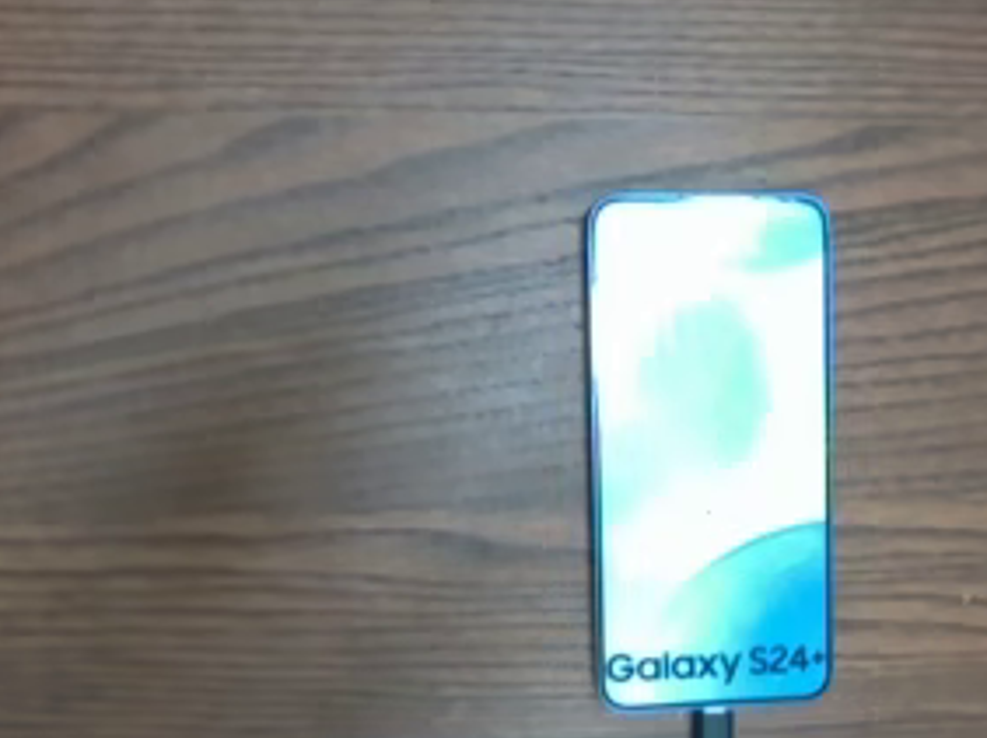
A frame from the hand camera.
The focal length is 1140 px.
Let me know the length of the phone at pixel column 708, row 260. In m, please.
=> 0.157
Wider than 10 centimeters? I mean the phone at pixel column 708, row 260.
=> No
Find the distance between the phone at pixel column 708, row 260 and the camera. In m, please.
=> 0.346
